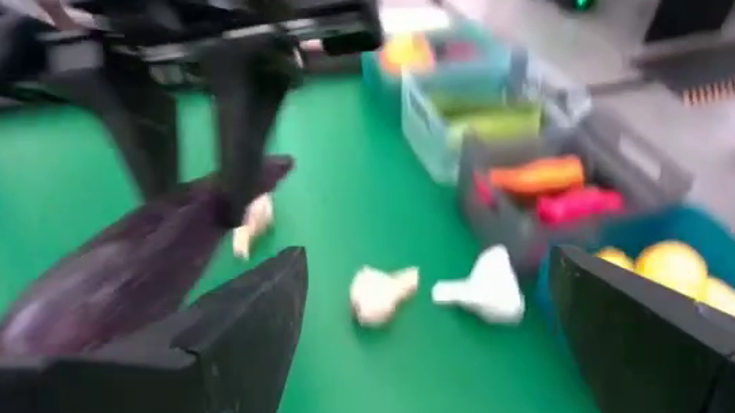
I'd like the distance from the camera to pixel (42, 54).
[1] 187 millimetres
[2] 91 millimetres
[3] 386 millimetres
1
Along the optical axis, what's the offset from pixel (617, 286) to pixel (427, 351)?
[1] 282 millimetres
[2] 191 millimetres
1
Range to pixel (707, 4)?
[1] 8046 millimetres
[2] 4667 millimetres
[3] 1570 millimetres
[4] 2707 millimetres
4
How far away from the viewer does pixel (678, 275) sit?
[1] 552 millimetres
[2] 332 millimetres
2
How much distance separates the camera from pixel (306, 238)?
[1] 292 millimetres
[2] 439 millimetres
2
